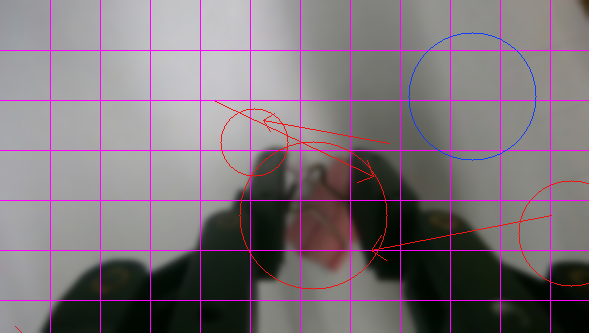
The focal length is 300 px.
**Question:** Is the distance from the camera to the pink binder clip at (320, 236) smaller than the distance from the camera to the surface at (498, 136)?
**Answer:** yep

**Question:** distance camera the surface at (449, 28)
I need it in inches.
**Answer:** 6

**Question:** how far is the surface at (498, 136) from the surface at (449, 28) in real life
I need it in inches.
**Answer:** 2

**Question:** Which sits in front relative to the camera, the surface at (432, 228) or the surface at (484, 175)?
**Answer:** surface at (432, 228)

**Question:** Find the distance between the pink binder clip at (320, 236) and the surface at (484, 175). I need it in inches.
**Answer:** 3

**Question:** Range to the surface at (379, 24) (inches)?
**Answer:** 5

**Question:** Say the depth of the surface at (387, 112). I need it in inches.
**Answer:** 5

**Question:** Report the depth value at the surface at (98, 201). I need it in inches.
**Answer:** 5

